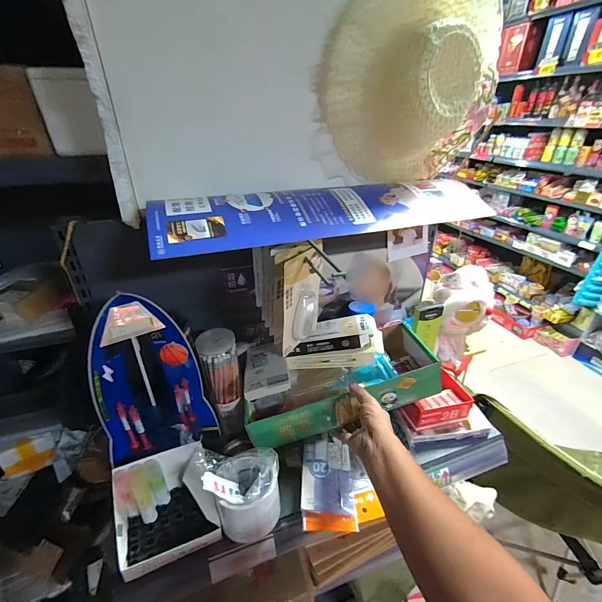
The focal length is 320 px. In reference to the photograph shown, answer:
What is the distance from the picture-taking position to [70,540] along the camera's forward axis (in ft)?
3.54

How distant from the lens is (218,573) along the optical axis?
45.8 cm

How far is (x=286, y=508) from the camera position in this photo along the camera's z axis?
512mm

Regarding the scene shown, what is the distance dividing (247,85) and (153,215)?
261 mm

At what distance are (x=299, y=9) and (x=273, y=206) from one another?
0.28m

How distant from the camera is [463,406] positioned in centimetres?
60.9

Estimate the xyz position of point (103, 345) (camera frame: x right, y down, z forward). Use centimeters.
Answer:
(-27.3, 6.1, 44.3)

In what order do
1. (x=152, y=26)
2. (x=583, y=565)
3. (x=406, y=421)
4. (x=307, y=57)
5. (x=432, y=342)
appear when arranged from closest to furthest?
(x=152, y=26)
(x=307, y=57)
(x=406, y=421)
(x=432, y=342)
(x=583, y=565)

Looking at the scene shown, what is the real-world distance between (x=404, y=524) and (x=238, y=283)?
0.45 m

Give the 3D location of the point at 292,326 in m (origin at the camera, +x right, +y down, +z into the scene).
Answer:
(-0.014, 0.041, 0.508)

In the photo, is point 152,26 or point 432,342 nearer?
point 152,26

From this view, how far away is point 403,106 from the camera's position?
1.631 feet

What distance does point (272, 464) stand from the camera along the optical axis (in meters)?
0.48

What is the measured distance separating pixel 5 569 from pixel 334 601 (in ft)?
3.66

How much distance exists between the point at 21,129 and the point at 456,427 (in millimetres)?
972

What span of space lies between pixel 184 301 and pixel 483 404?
30.17 inches

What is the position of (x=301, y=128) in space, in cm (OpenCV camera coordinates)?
(0.1, -29.6, 55.0)

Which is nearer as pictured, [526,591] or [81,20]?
[526,591]

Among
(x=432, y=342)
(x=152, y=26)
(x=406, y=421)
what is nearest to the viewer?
(x=152, y=26)

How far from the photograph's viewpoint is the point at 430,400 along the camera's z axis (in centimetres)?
62.6

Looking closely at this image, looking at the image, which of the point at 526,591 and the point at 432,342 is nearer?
the point at 526,591

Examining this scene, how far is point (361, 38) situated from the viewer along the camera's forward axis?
48.6cm

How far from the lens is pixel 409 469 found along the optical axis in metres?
0.39
